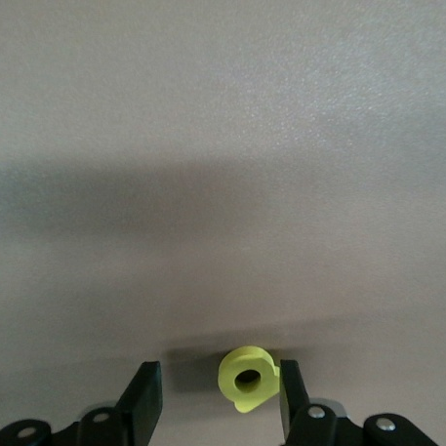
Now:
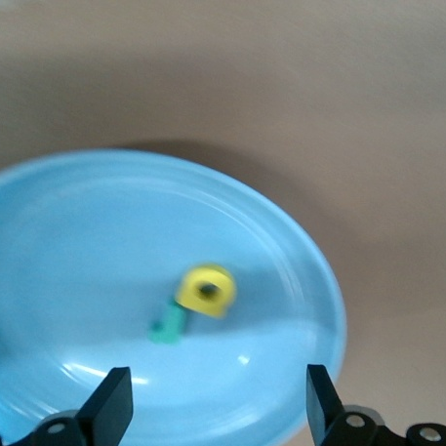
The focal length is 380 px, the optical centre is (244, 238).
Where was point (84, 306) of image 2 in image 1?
out of view
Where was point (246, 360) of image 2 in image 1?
out of view
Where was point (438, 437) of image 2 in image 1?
on the gripper
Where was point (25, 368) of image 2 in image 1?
out of view
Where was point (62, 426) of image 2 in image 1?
on the gripper
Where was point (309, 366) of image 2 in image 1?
on the gripper
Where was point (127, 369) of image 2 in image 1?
on the gripper
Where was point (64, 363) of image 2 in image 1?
out of view
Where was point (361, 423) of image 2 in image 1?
on the gripper
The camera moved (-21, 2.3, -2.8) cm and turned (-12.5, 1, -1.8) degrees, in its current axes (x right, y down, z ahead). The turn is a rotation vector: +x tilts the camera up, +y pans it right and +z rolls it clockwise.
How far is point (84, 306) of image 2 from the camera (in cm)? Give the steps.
In image 1: out of view, so can't triangulate
Estimated depth ≈ 19.2 cm
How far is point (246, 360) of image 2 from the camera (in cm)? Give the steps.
In image 1: out of view, so can't triangulate
Estimated depth ≈ 21.3 cm
